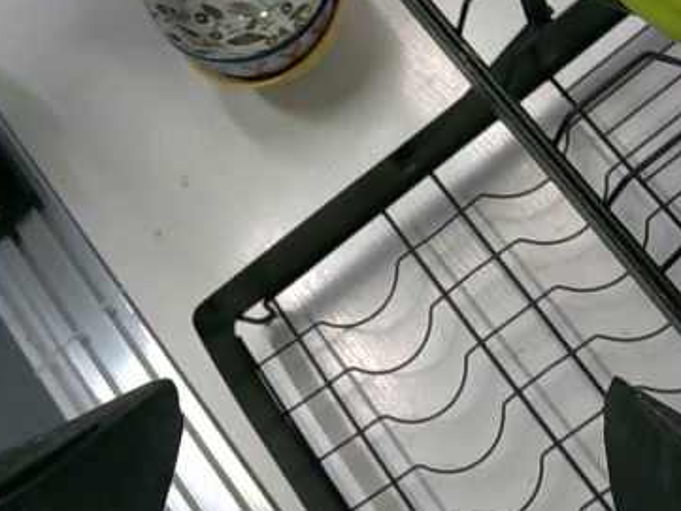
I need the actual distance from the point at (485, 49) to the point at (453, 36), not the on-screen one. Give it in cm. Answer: 27.8 centimeters.
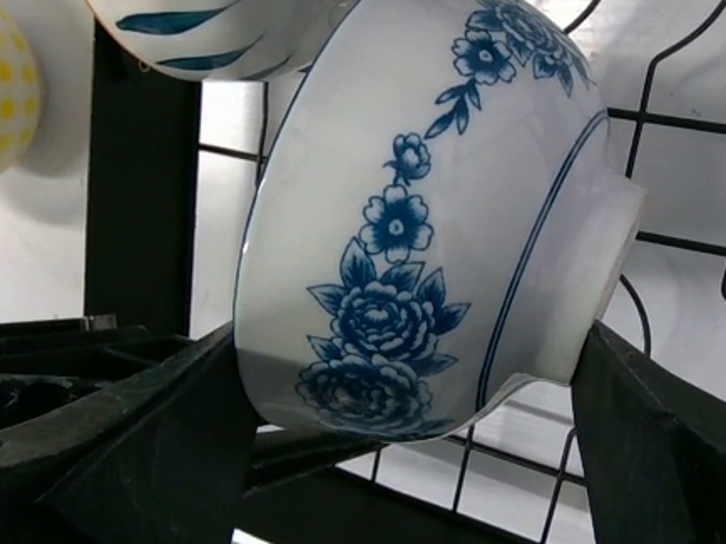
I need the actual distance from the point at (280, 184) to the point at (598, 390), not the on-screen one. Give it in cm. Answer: 6.3 centimeters.
